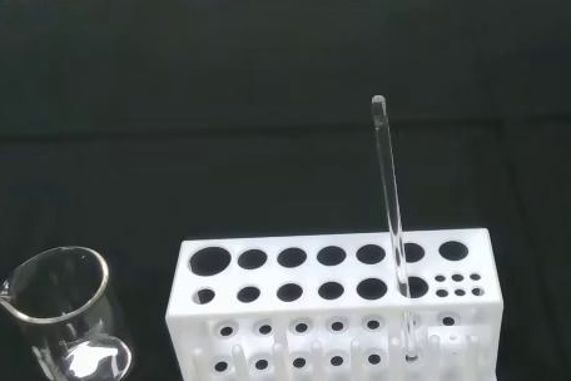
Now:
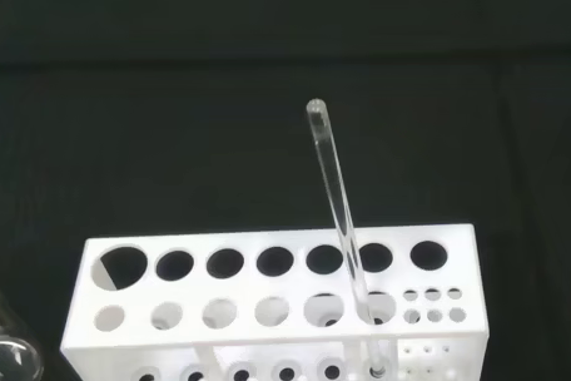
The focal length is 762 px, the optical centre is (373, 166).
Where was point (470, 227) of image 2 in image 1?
[485, 230]
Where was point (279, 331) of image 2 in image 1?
[337, 302]
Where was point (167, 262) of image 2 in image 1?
[245, 258]
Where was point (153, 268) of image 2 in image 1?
[235, 261]
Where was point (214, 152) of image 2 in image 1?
[270, 196]
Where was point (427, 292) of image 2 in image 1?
[453, 276]
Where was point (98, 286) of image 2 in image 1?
[193, 273]
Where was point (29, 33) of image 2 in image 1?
[113, 110]
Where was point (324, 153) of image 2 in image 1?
[381, 139]
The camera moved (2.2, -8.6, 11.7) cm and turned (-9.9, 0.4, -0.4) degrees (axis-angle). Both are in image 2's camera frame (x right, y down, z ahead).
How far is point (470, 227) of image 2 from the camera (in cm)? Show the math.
Same point in image 1: (485, 230)
Lens distortion: small
With the camera's turn undone = (485, 230) rotated by (9.9, -0.4, 0.4) degrees = (480, 99)
Parallax in y = 99 - 227 = -128 px
Pixels from centre = 99 - 166 = -67 px
Depth = (focal length * move down - pixels from centre * move ahead) / parallax = (762 * (-8.6) - (-67) * 11.7) / (-128) = (-6553.2 - (-783.9)) / (-128) = -5769.3 / (-128) = 45.1 cm
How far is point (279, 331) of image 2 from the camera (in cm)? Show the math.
Same point in image 1: (337, 302)
Lens distortion: small
With the camera's turn undone = (337, 302) rotated by (9.9, -0.4, 0.4) degrees = (332, 169)
Parallax in y = 169 - 331 = -162 px
Pixels from centre = 169 - 166 = 3 px
Depth = (focal length * move down - pixels from centre * move ahead) / parallax = (762 * (-8.6) - 3 * 11.7) / (-162) = (-6553.2 - 35.1) / (-162) = -6588.3 / (-162) = 40.7 cm
